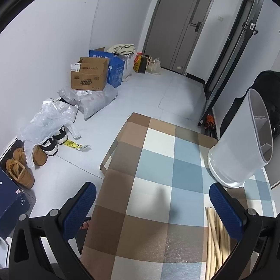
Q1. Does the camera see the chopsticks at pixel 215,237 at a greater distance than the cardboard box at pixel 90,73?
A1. no

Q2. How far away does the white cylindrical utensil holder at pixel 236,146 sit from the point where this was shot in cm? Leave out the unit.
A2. 18

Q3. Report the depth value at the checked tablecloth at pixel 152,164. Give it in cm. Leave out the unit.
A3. 23

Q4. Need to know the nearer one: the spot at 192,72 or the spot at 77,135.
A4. spot at 77,135

